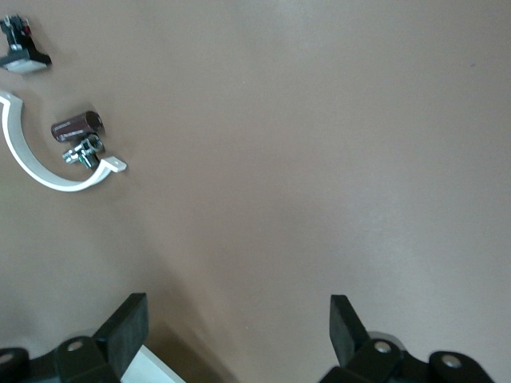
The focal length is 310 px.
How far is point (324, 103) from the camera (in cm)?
38.0
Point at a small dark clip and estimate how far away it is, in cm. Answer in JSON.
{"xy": [24, 56], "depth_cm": 38.8}
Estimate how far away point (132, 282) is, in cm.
52.1
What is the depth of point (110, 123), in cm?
42.9
